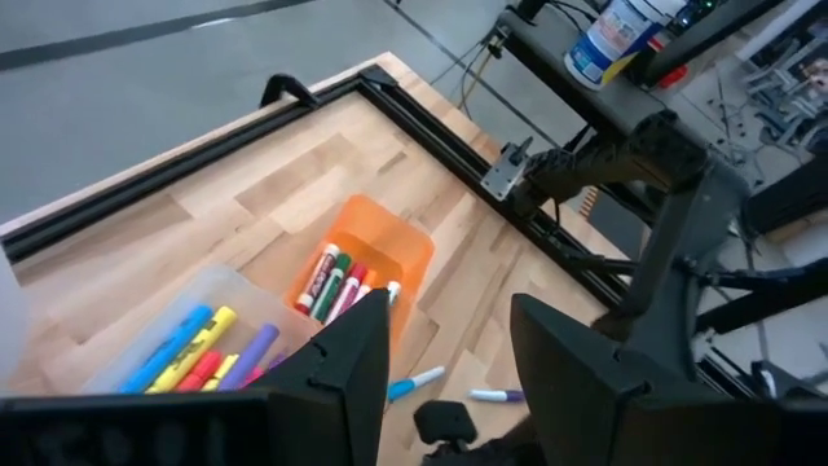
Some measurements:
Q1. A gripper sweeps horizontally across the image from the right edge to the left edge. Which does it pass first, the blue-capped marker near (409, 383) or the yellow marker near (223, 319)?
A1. The blue-capped marker

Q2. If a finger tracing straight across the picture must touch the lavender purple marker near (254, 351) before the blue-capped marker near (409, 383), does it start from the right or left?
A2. Left

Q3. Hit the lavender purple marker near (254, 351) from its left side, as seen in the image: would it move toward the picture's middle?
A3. Yes

